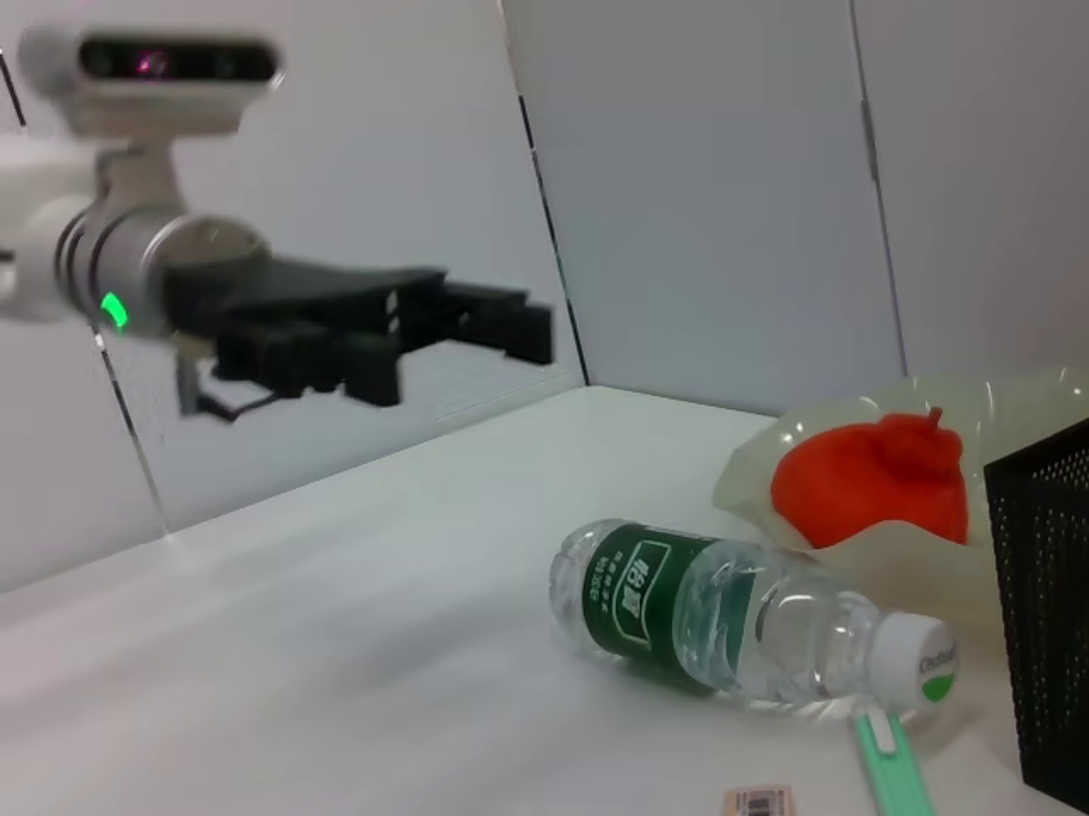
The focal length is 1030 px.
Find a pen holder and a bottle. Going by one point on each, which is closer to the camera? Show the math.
Pen holder: pixel (1038, 488), depth ≈ 28.9 cm
Bottle: pixel (751, 619), depth ≈ 39.6 cm
Comparison: 28.9 < 39.6
Closer: pen holder
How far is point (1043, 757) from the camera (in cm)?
32.1
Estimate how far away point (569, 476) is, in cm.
73.9
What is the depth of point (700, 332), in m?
0.82
